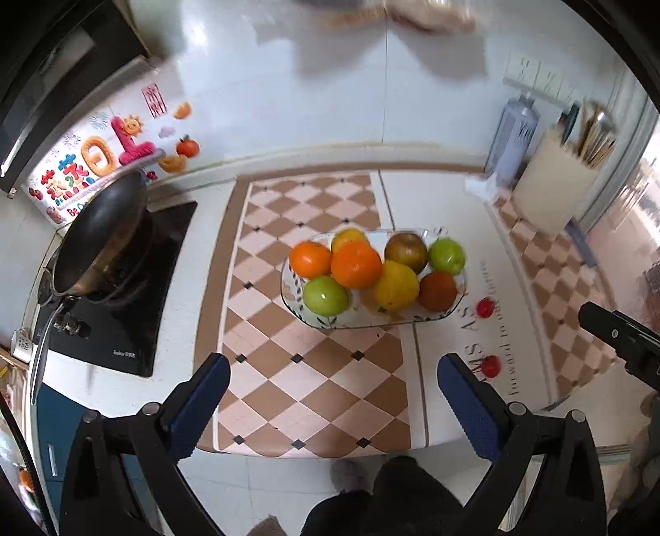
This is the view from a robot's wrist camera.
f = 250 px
Hey, how would you shift the patterned oval plate at <363, 313> so it ends up where the yellow lemon-like fruit at <397, 287> is? Use the camera's left/right, up/down and forward/back. (in cm) Positive means right and up and forward. +3.7, +3.8, -4.4
The small red tomato at <186, 147> won't move. To reach it, does the patterned oval plate at <363, 313> go up or down in the image? up
The small red tomato at <186, 147> is the destination. Which way should the green apple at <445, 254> be pushed: left or right? left
Robot gripper fingers open to 8 centimetres: is the yellow lemon-like fruit at <397, 287> too wide to fit between them? True or false? False
Would carrying the yellow lemon-like fruit at <397, 287> to the small red tomato at <186, 147> move it farther from the camera or closer to the camera? farther
On screen, must the green apple move down or up to reach the small red tomato at <186, 147>? up
